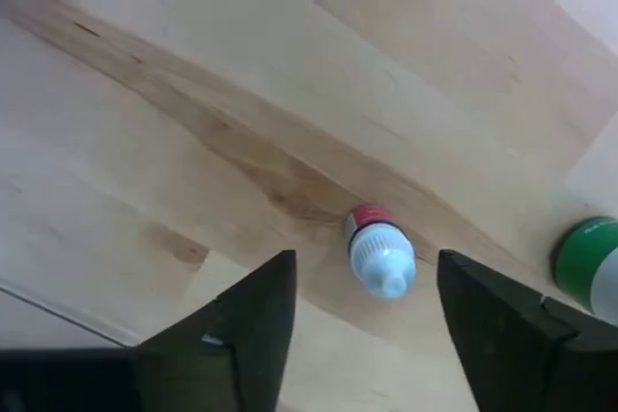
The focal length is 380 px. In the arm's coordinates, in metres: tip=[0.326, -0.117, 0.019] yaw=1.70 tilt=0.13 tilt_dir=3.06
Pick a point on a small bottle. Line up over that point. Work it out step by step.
Small bottle: at (381, 248)
Where the gripper would land: (375, 272)
Error right in the image: about 0.000 m
Error up in the image: about 0.011 m
Image right, in the arm's axes = (cos(yaw), sin(yaw)) = (cos(1.70), sin(1.70)) = (-0.129, 0.992)
Image up, in the arm's axes = (-sin(yaw), cos(yaw)) = (-0.992, -0.129)
Move = error right * image right + error up * image up = 0.000 * (-0.129, 0.992) + 0.011 * (-0.992, -0.129) = (-0.011, -0.001) m
Target = tip + move = (0.326, -0.117) + (-0.011, -0.001) = (0.315, -0.118) m
Distance to move = sqrt((-0.011)^2 + (-0.001)^2) = 0.011 m
Already lined up (within 0.02 m)? 0.011 < 0.02, so yes
